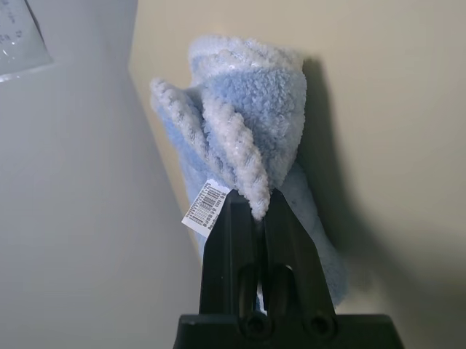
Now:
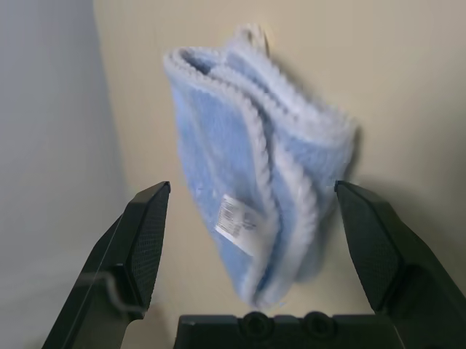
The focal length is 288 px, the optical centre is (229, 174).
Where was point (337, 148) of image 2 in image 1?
moved
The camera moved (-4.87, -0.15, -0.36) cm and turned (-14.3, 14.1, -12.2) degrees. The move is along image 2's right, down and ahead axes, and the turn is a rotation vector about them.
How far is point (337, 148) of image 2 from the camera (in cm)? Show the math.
Same point in image 1: it moved, so can't triangulate
Depth ≈ 12.6 cm
